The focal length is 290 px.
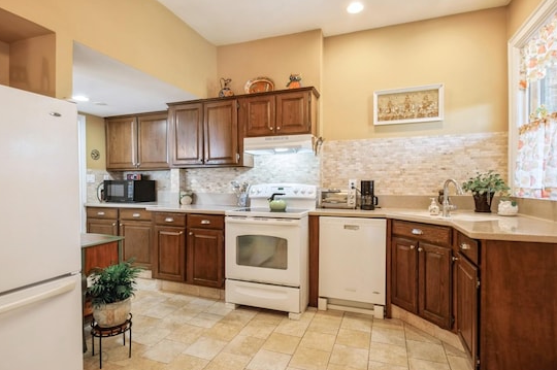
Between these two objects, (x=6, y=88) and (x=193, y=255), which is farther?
(x=193, y=255)

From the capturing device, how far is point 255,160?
356 cm

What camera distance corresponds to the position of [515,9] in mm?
2685

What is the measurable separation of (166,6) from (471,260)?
131 inches

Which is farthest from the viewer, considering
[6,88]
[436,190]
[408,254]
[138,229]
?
[138,229]

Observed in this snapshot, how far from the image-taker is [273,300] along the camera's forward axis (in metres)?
2.64

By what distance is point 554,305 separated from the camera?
1.46m

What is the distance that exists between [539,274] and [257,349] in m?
1.76

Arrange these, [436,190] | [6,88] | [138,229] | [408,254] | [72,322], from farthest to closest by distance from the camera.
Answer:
[138,229] → [436,190] → [408,254] → [72,322] → [6,88]

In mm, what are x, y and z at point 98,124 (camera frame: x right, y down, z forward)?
(-2730, -919, 4350)

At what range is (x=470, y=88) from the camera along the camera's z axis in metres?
2.93

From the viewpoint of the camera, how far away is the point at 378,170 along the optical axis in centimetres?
317

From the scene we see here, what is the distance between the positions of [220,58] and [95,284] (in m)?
2.96

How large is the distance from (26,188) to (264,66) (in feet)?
9.09

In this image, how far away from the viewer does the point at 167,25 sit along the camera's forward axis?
2881mm

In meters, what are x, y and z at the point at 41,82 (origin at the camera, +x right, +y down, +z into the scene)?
(-1.53, -0.66, 1.86)

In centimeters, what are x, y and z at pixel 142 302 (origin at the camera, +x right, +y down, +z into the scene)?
(-140, 122, 293)

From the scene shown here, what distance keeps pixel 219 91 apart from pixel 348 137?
1717 millimetres

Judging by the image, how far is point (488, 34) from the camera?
290cm

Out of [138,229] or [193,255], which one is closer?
[193,255]

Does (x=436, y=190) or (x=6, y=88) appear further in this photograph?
(x=436, y=190)

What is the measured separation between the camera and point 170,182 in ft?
13.5

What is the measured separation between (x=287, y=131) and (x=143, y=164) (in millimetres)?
2366
